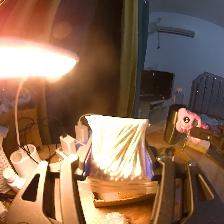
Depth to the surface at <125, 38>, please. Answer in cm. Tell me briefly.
In this image, the depth of the surface at <125, 38> is roughly 74.4cm.

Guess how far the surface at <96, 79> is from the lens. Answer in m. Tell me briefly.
Measured from the camera, the surface at <96, 79> is 0.769m away.

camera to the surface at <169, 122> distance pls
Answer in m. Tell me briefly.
The camera is separated from the surface at <169, 122> by 0.375m.

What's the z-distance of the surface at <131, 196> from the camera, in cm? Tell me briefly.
Looking through the camera, the surface at <131, 196> is about 17.8cm away.

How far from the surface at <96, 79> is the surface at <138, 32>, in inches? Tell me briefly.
The actual distance between the surface at <138, 32> and the surface at <96, 79> is close to 26.8in.

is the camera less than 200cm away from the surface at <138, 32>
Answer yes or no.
Yes

